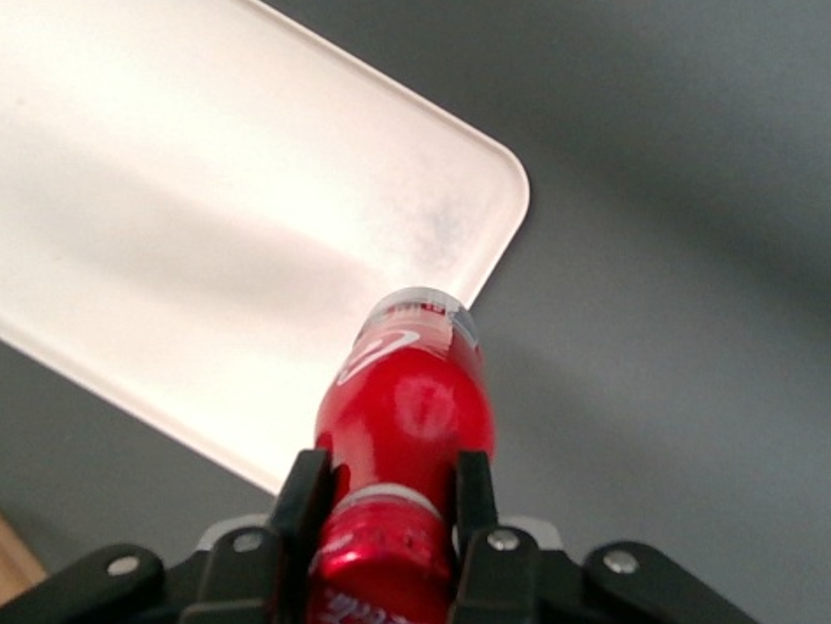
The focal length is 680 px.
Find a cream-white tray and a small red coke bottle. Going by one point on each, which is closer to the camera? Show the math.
Cream-white tray: pixel (120, 163), depth ≈ 42.4 cm
Small red coke bottle: pixel (404, 405), depth ≈ 15.9 cm
Depths: 15.9 < 42.4
Closer: small red coke bottle
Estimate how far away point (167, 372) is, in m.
0.44
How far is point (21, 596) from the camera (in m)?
0.10
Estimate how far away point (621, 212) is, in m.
0.42
